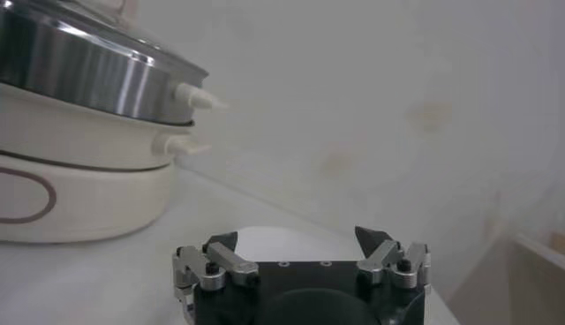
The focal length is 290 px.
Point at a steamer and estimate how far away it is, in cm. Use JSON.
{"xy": [79, 76], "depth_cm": 24.5}
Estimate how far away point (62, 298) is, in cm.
24.5
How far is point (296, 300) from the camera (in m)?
0.132
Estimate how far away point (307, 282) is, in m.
0.148
